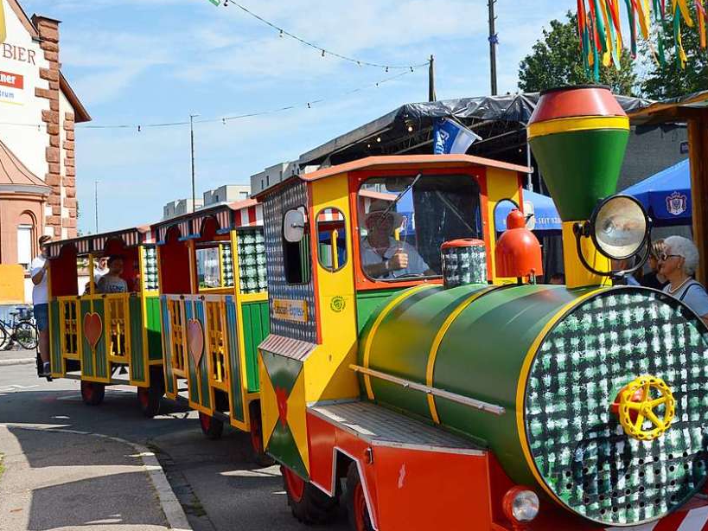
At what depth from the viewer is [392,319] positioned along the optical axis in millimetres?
5109

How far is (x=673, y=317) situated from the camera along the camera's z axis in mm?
3866

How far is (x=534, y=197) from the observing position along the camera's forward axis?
11074mm

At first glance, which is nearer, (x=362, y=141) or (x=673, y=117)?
(x=673, y=117)

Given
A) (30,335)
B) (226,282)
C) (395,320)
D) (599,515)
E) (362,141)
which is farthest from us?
(30,335)

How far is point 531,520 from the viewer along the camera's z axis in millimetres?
3706

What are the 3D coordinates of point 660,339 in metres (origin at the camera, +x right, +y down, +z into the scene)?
(1.37, 0.33, 3.84)

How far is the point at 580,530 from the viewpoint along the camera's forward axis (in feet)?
12.4

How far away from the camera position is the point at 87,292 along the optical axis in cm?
1222

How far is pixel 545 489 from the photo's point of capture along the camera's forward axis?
12.1 feet

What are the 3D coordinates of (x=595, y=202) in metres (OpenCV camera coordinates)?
(1.11, -0.29, 3.95)

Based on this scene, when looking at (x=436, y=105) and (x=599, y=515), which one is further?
(x=436, y=105)

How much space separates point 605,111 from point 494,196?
180 centimetres

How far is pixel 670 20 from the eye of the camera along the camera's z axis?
8.28 meters

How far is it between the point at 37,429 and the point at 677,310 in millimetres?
8560

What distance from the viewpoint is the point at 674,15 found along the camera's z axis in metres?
7.79

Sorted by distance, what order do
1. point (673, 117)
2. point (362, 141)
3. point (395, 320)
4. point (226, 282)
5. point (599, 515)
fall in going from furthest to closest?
point (362, 141) → point (226, 282) → point (673, 117) → point (395, 320) → point (599, 515)

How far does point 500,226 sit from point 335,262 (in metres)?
4.12

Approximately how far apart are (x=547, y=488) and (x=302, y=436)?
205cm

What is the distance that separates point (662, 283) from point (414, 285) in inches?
80.0

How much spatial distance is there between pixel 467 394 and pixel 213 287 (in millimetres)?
6467

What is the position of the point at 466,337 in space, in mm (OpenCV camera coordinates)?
(557, 358, 4251)

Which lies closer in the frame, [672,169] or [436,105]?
[672,169]
